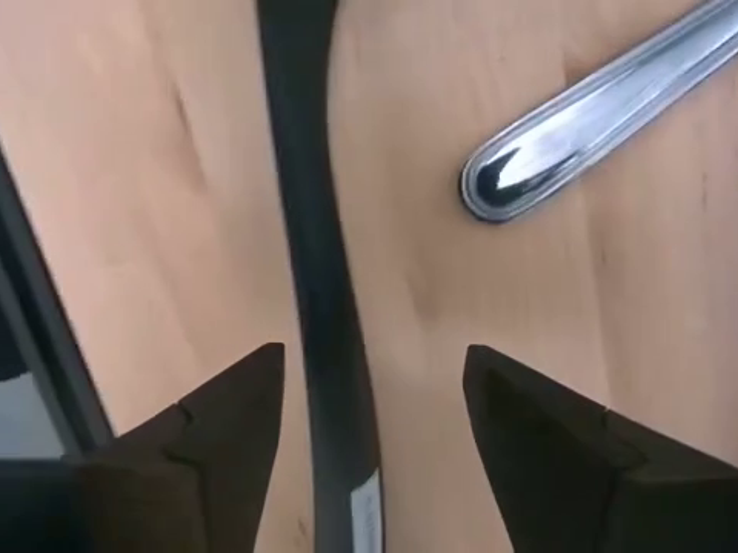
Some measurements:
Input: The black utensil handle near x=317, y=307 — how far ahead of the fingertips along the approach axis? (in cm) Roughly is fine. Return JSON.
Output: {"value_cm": 2}
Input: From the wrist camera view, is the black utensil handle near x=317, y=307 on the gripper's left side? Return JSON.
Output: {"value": true}
